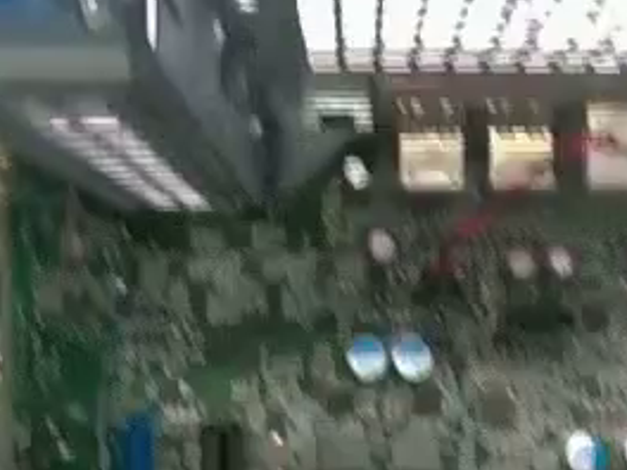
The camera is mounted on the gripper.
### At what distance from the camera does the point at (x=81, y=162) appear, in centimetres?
About 14 cm.

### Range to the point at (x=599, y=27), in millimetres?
About 145 mm.

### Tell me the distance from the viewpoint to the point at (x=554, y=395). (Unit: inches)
About 8 in.

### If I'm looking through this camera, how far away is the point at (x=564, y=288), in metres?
About 0.20 m.

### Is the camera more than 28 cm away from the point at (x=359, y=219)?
Nope.

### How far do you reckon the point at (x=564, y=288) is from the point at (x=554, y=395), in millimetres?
About 23 mm.

